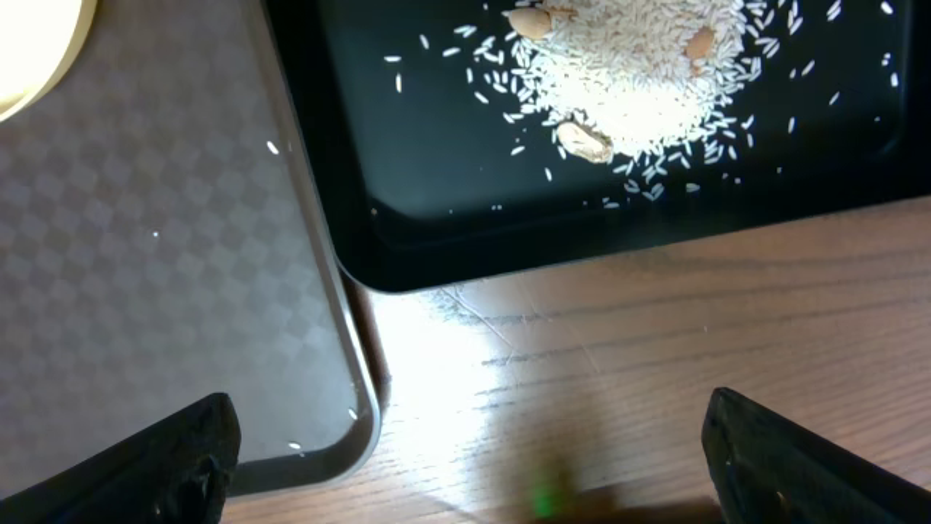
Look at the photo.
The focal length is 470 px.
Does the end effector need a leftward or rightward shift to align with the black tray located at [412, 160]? left
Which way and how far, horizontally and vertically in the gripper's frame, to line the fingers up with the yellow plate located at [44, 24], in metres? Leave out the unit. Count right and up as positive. [-0.185, 0.080]
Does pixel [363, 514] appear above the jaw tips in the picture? no
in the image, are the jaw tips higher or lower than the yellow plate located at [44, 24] lower
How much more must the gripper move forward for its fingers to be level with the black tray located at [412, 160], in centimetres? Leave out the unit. 15.2
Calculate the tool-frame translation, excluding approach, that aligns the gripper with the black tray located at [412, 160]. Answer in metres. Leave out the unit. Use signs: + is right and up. [-0.024, 0.021]
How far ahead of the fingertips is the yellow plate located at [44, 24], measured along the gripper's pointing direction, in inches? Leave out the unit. 6.2
